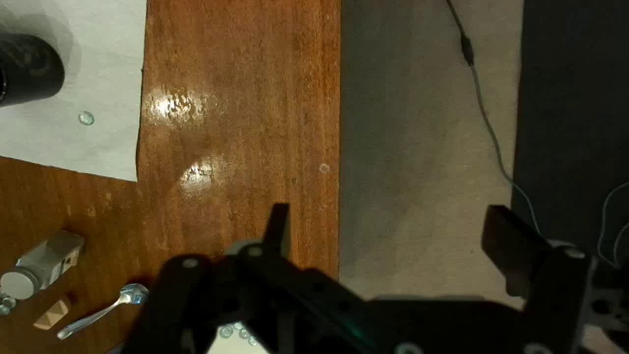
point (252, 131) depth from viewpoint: 1.6 ft
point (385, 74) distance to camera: 4.0 ft
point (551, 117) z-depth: 4.1 ft
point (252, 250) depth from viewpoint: 0.4 ft
